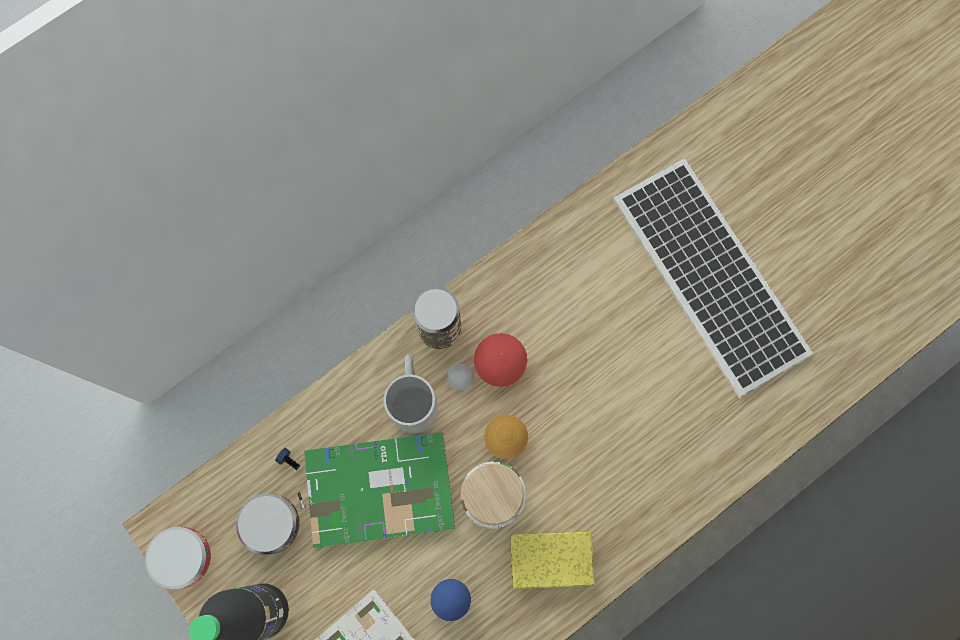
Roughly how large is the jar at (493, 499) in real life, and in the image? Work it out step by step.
Physical size ~ 8.8 cm
Opposite edges: (493, 462), (493, 528)
Apparent size = 528 - 462 = 66 px
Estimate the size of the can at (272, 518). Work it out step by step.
Physical size ~ 8.5 cm
Opposite edges: (245, 546), (289, 502)
Apparent size = sqrt((289 - 245)**2 + (546 - 502)**2) = 62 px
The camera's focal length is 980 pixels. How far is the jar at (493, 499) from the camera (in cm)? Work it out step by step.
Depth = focal length * physical size / apparent size = 980 * 8.8 / 66 = 130.7 cm
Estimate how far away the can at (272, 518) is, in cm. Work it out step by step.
Depth = focal length * physical size / apparent size = 980 * 8.5 / 62 = 134.4 cm
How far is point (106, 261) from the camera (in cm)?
149.7
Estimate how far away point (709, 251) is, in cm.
148.0
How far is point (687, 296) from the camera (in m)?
1.465
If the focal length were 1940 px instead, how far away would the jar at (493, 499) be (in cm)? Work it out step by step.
Depth = focal length * physical size / apparent size = 1940 * 8.8 / 66 = 258.7 cm
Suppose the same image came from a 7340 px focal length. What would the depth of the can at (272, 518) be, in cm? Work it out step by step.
Depth = focal length * physical size / apparent size = 7340 * 8.5 / 62 = 1006.3 cm
